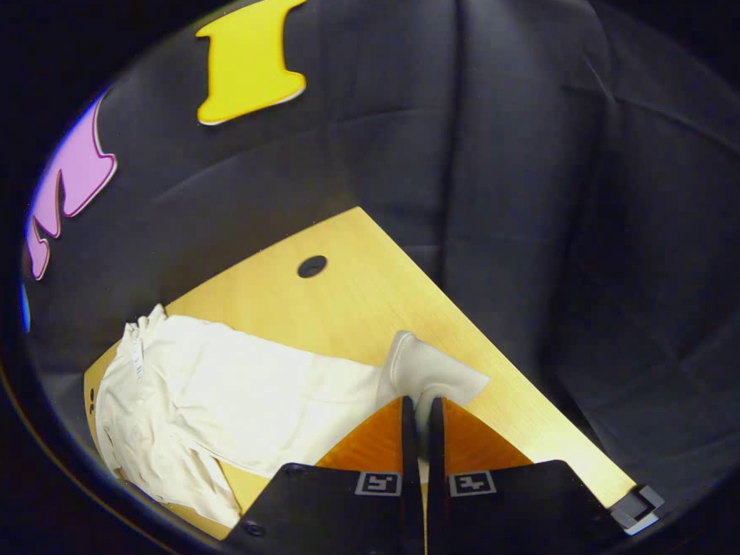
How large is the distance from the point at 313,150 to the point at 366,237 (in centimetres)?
20.3

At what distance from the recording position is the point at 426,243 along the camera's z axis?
1.915 feet

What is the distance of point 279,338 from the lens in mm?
342

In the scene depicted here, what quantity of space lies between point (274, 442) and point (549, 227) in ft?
1.75

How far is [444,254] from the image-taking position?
0.57 m

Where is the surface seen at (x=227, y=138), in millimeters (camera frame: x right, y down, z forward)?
(-234, -245, 325)

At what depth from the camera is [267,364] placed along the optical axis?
31.5 centimetres

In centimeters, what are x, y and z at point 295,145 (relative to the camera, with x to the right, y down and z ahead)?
(-13.4, -24.9, 39.2)

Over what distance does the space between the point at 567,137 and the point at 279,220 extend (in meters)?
0.54

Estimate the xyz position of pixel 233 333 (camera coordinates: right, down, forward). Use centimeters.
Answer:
(-21.7, 9.5, 37.6)

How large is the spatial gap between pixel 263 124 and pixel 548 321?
0.69 meters

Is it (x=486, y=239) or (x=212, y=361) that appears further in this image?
(x=486, y=239)

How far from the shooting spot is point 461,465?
6.8cm

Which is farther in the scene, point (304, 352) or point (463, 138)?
point (463, 138)

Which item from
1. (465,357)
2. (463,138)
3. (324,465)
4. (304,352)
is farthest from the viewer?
(463,138)

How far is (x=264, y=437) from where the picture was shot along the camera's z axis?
234 millimetres

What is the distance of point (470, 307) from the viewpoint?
1.981 ft

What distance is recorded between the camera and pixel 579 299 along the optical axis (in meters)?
0.38

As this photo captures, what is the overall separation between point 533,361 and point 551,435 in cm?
46.8

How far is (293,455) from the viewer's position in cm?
21.0

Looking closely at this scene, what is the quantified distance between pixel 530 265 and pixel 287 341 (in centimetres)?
44.0

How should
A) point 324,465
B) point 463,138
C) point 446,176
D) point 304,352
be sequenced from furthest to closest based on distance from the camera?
point 446,176 → point 463,138 → point 304,352 → point 324,465
